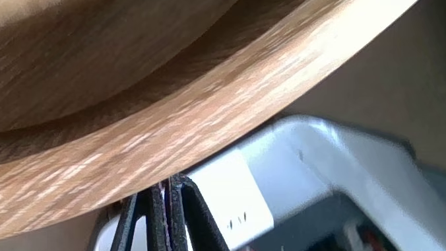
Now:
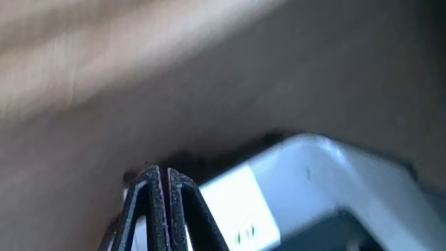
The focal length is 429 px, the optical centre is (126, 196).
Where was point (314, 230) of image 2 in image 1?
[308, 213]
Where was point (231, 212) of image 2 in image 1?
[222, 197]
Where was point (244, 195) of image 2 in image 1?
[235, 180]
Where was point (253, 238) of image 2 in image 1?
[245, 224]
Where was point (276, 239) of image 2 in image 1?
[269, 223]
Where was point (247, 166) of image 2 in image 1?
[237, 150]
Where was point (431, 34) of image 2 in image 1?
[430, 5]
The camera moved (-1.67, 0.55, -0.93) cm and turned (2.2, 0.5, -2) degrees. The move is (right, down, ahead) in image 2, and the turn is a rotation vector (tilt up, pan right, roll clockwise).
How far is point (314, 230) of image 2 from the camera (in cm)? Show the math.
Same point in image 1: (308, 213)
Lens distortion: small
Without the rotation = (308, 213) rotated by (-2.2, -0.5, 2) degrees = (303, 236)
Shift in x = 303 − 314 = -11 px
Pixels from centre = 303 − 126 = 177 px
Depth = (focal length × move right − pixels from centre × move ahead) / shift = (429 × (-1.67) − 177 × (-0.93)) / (-11) = (-716.43 − (-164.61)) / (-11) = -551.82 / (-11) = 50.2 cm
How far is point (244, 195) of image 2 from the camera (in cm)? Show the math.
Same point in image 1: (235, 180)
Lens distortion: small
Without the rotation = (235, 180) rotated by (-2.2, -0.5, 2) degrees = (231, 200)
Shift in x = 231 − 244 = -13 px
Pixels from centre = 231 − 126 = 105 px
Depth = (focal length × move right − pixels from centre × move ahead) / shift = (429 × (-1.67) − 105 × (-0.93)) / (-13) = (-716.43 − (-97.65)) / (-13) = -618.78 / (-13) = 47.6 cm
